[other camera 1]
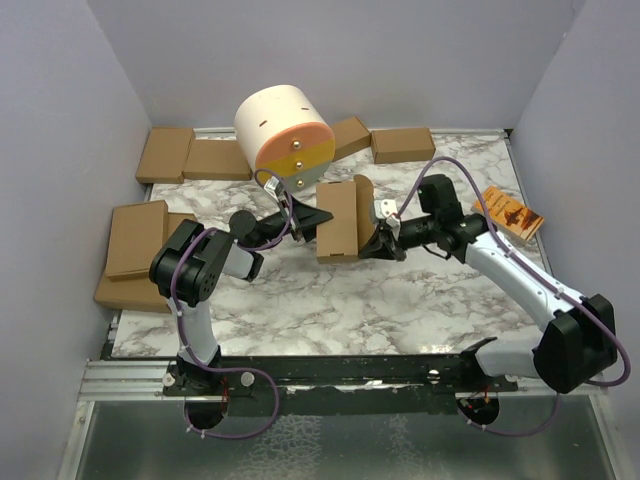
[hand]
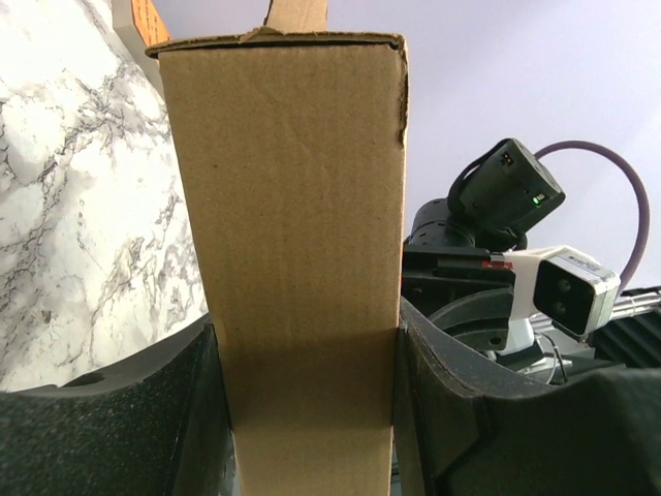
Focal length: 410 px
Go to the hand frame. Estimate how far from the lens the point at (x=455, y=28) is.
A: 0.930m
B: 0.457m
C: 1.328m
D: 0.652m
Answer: D
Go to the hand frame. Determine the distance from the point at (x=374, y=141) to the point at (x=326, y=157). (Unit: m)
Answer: 0.011m
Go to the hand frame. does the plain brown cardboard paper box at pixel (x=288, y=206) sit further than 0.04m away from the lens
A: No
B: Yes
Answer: B
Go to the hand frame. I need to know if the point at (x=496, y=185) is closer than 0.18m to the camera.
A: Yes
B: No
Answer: B
